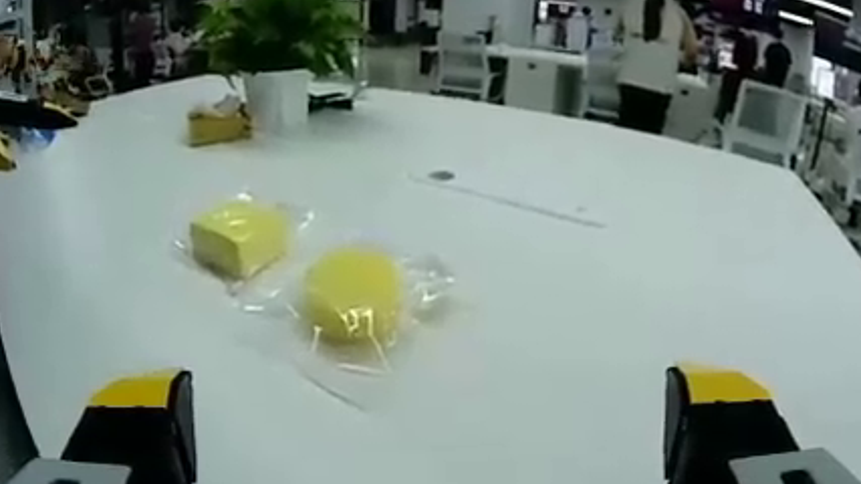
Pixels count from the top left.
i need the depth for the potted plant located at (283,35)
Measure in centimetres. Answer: 77.4
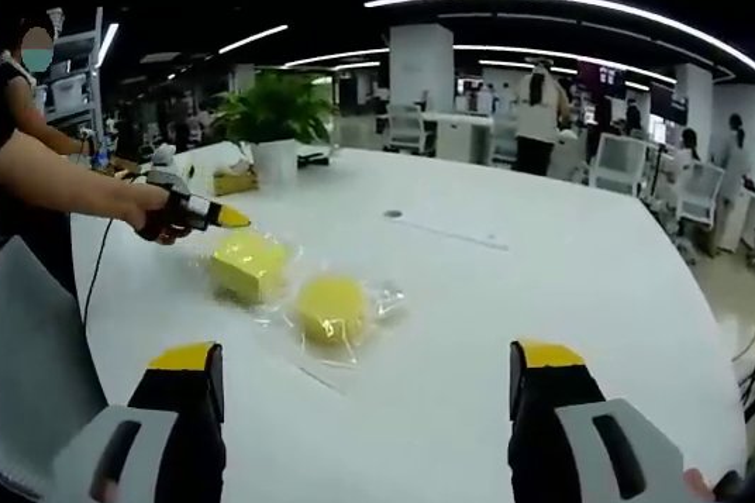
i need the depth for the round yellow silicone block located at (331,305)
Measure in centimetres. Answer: 30.9
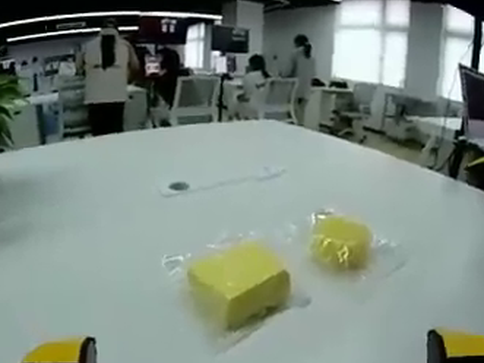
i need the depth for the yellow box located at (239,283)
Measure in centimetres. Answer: 28.6
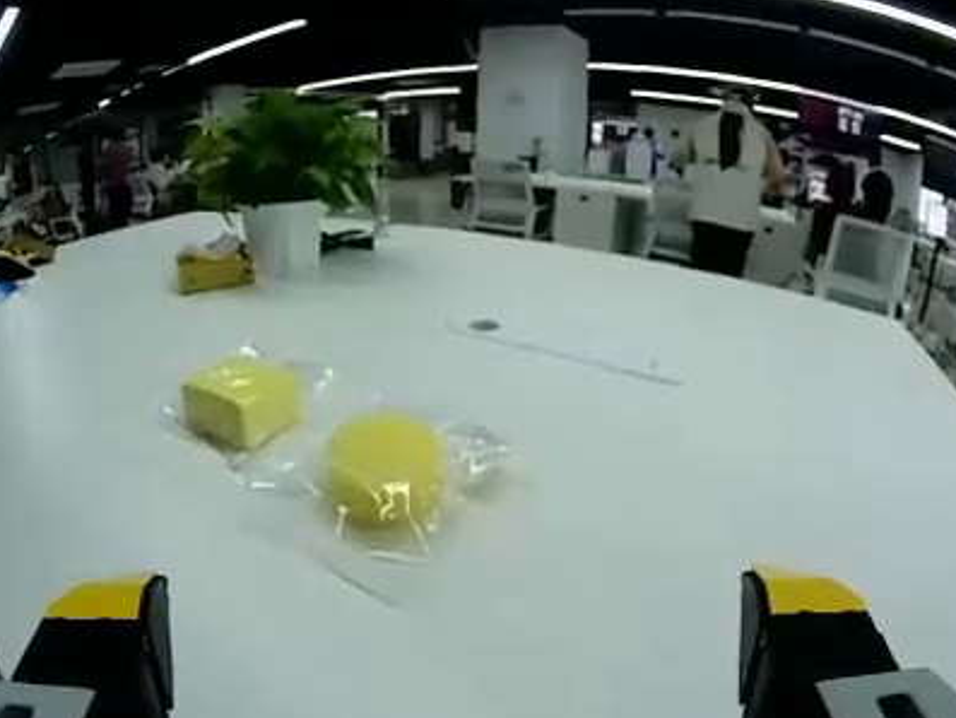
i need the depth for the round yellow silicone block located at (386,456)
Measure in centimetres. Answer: 31.0
